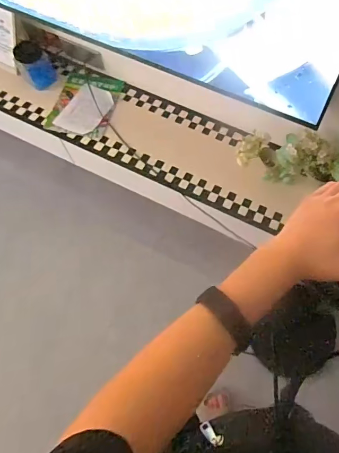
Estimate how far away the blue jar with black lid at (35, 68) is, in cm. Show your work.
Endpoints: (20, 42), (50, 88)
Actual size ≈ 20.0 cm
Apparent size = √((50 − 20)² + (88 − 42)²) = 55 px
Focal length ≈ 370 px
Distance = focal length × actual size / apparent size = 370 × 20.0 / 55 = 134.5 cm
